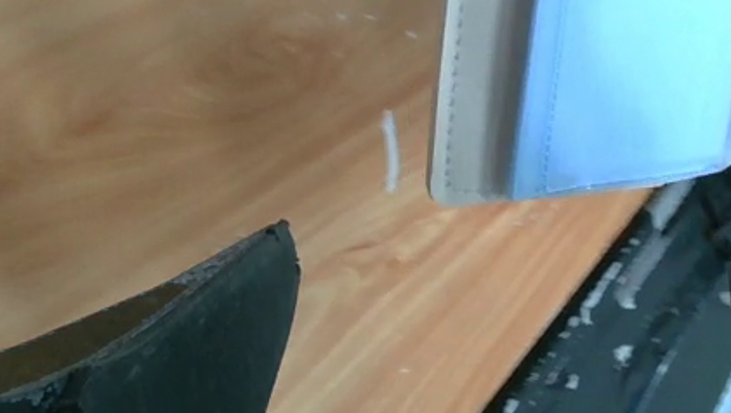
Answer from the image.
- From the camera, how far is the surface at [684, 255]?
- 425 mm
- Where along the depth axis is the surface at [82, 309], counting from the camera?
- 234 mm
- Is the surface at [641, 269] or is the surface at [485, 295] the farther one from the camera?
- The surface at [641, 269]
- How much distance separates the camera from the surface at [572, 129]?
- 141 mm
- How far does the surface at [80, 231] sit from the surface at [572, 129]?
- 155 mm
